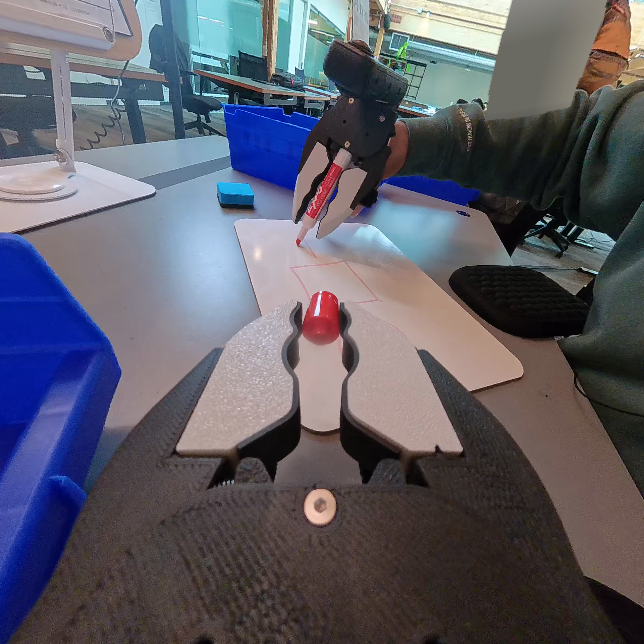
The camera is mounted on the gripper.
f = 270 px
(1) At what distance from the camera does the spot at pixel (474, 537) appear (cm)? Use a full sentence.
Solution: Along the camera's viewing axis, the spot at pixel (474, 537) is 4.6 cm out.
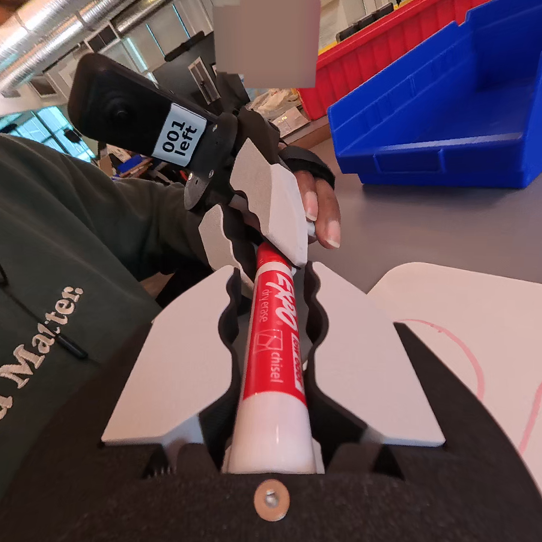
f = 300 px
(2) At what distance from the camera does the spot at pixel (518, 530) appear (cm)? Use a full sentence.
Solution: Along the camera's viewing axis, the spot at pixel (518, 530) is 4.7 cm out.
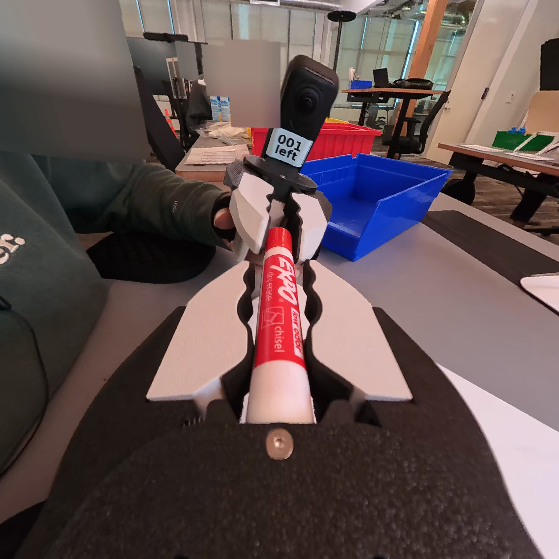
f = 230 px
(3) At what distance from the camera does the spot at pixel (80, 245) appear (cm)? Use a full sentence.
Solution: Along the camera's viewing axis, the spot at pixel (80, 245) is 27.1 cm out.
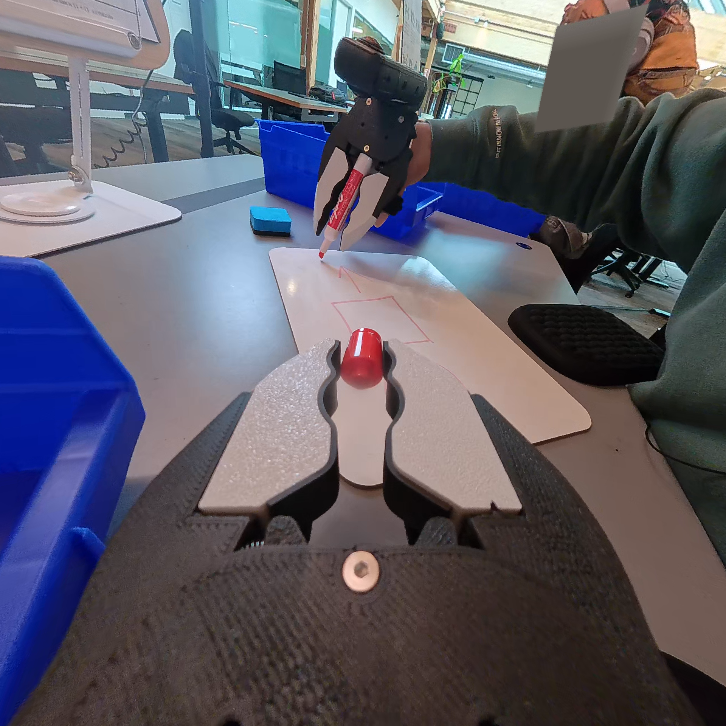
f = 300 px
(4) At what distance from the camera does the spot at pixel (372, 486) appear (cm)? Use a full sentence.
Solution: Along the camera's viewing axis, the spot at pixel (372, 486) is 17.5 cm out.
